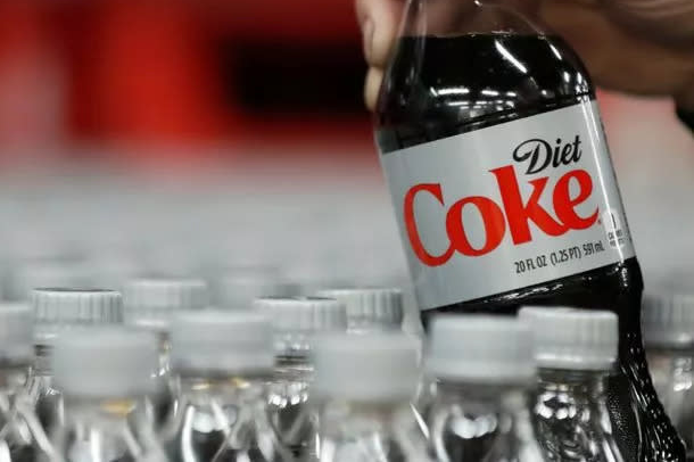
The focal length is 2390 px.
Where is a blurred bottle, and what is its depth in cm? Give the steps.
Pixel: (157, 320)
Edges: (158, 430), (163, 279)
Size in pixels = √((163 - 158)² + (430 - 279)²) = 151 px
Physical size ≈ 5.1 cm
Distance = focal length · physical size / size in pixels = 2390 · 5.1 / 151 = 80.7 cm
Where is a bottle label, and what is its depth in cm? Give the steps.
Pixel: (507, 205)
Edges: (401, 232), (614, 180)
Size in pixels = √((614 - 401)² + (232 - 180)²) = 219 px
Physical size ≈ 7.1 cm
Distance = focal length · physical size / size in pixels = 2390 · 7.1 / 219 = 77.5 cm
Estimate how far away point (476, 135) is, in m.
0.767
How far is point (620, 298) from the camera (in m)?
0.797
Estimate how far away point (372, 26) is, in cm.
95.2
